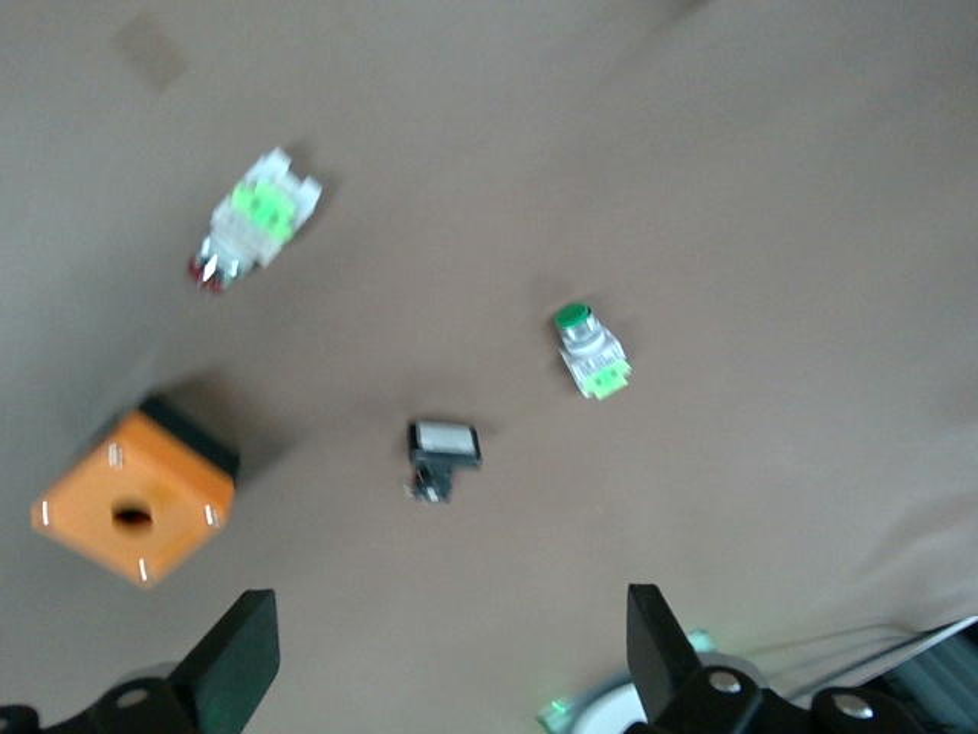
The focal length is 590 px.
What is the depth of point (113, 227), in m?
0.331
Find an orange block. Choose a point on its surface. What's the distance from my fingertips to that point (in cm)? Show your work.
Where the fingertips would meet: pixel (456, 597), depth ≈ 16.4 cm
Orange block: pixel (147, 497), depth ≈ 33.9 cm
Forward = object depth - fingertip depth = 33.9 - 16.4 = 17.5 cm
Right of the fingertips ≈ -19.0 cm
Down from the fingertips ≈ 0.9 cm
Distance = √(forward² + right² + down²) = √(17.5² + (-19.0)² + 0.9²) = 25.8 cm
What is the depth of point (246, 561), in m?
0.451
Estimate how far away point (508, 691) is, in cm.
58.8
